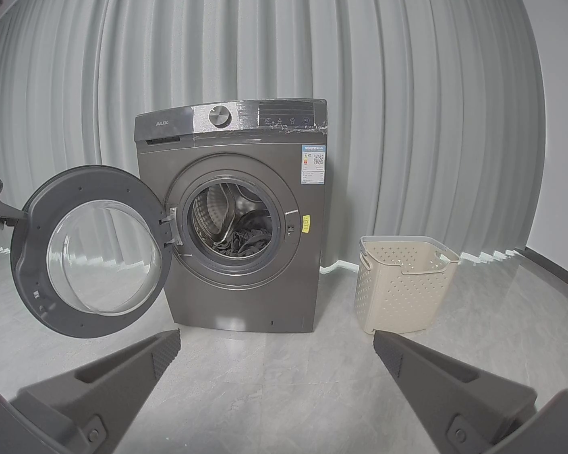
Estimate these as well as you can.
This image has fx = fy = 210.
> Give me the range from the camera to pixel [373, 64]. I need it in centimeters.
Its depth is about 90.8 cm.
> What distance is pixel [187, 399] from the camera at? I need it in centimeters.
Pixel [187, 399] sits about 50.1 cm away.
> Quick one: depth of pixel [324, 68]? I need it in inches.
Maybe 36.4 in.
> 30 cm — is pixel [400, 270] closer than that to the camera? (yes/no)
No
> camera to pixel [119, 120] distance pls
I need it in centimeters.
94.9 cm.
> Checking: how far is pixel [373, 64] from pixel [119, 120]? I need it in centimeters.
About 149.2 cm.
